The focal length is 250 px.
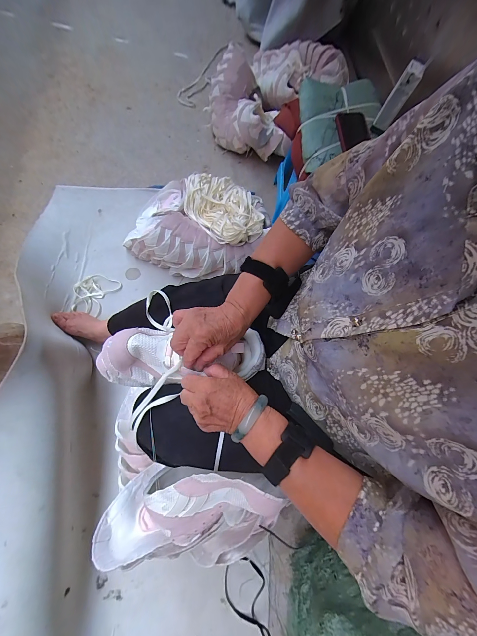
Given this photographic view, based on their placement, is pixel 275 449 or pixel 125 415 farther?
pixel 125 415

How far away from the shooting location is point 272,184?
3.453 ft

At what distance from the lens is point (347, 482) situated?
0.816ft

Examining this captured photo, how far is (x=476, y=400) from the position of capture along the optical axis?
0.158 metres

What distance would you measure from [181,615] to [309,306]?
32.61 inches

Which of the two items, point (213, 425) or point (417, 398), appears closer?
point (417, 398)

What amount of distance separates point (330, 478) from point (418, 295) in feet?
0.639

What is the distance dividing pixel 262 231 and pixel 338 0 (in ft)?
4.900

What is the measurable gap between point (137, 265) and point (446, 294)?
86.0cm

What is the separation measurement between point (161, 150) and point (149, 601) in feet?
4.998

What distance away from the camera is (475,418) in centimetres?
15.4

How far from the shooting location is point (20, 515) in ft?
1.616

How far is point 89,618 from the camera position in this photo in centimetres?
54.8

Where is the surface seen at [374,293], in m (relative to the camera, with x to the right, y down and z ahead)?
(0.126, -0.023, 0.233)

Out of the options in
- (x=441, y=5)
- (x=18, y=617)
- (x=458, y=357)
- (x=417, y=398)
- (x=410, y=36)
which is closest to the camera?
(x=458, y=357)

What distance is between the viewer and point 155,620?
59.1 centimetres

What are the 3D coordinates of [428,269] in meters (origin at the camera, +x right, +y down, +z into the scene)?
(0.151, -0.038, 0.199)

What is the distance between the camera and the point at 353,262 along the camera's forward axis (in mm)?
254

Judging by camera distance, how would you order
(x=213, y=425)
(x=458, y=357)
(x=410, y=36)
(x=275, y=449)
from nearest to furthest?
(x=458, y=357)
(x=275, y=449)
(x=213, y=425)
(x=410, y=36)

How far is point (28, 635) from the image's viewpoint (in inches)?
18.28

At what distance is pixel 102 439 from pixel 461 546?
0.777 meters

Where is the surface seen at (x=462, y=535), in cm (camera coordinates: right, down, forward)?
(14.7, 14.2, 16.4)
